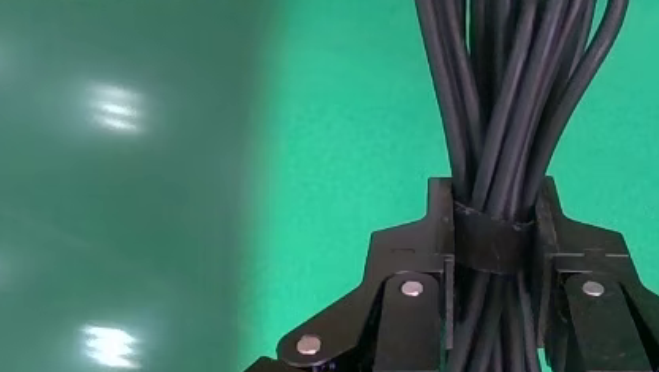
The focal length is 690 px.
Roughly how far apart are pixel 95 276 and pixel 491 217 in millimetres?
384

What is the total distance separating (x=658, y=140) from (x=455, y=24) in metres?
0.157

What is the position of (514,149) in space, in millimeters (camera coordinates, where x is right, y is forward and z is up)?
(39, 142, 8)

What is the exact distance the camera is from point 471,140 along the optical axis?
0.490ft

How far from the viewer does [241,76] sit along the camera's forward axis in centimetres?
37.6

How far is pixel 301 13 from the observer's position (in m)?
0.346

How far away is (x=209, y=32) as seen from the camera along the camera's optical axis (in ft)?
1.257

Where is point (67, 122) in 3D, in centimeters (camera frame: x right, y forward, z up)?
(-16.0, 46.5, 4.0)

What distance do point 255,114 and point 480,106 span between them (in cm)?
24.0

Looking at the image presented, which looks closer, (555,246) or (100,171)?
(555,246)

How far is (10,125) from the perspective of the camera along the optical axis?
0.501m

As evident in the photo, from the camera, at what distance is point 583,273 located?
4.79 inches

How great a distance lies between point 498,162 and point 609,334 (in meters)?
0.052

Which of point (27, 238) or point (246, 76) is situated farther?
point (27, 238)

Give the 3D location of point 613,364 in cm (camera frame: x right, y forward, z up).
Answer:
(4.1, 9.5, -2.6)

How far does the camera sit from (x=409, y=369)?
0.326 feet

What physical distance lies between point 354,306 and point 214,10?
288mm

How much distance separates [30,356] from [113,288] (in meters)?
0.119

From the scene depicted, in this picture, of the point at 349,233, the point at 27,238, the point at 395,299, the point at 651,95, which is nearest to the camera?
the point at 395,299

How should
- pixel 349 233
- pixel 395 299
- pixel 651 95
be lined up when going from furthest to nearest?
pixel 349 233, pixel 651 95, pixel 395 299

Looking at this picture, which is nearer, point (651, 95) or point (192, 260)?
point (651, 95)

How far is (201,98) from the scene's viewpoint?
1.297 feet

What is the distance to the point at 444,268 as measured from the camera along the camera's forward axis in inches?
5.04
